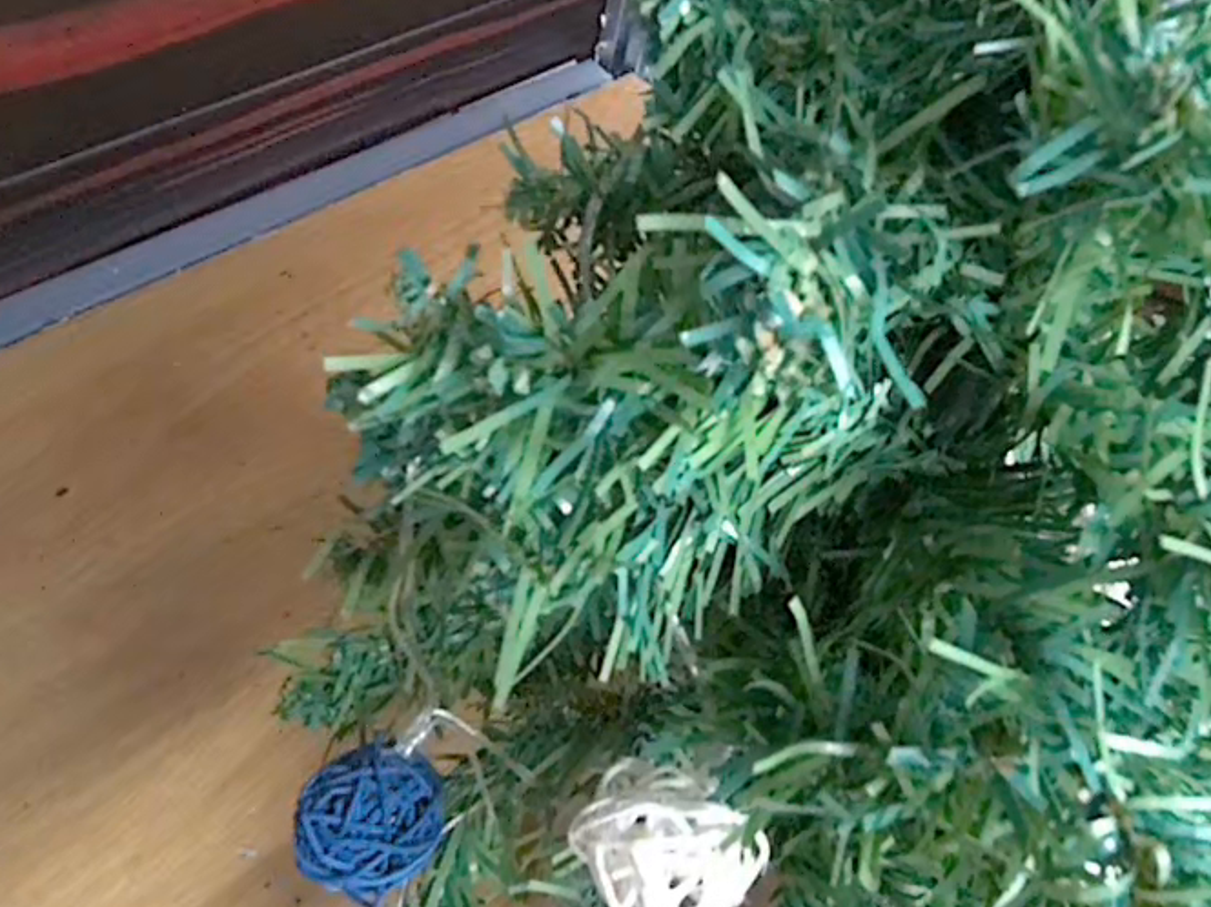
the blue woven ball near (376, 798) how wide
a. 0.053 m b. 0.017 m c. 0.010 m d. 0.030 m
d

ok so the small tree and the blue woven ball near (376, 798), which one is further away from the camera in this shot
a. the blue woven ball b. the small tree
a

